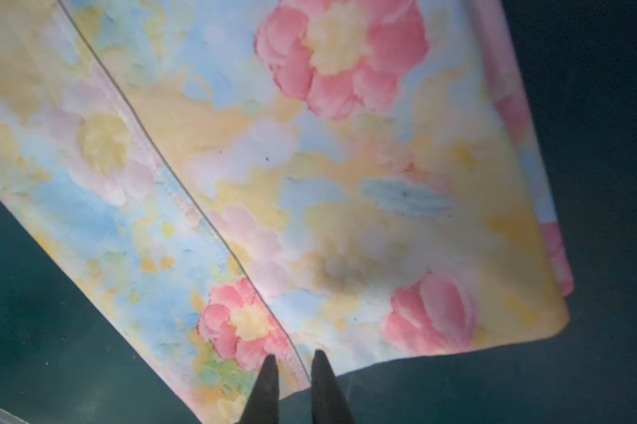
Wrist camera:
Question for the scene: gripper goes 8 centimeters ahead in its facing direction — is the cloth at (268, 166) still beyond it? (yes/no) no
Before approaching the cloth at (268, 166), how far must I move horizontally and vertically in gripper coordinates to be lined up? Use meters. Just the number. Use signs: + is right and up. -0.013, 0.061
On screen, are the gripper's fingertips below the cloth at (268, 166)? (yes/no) yes
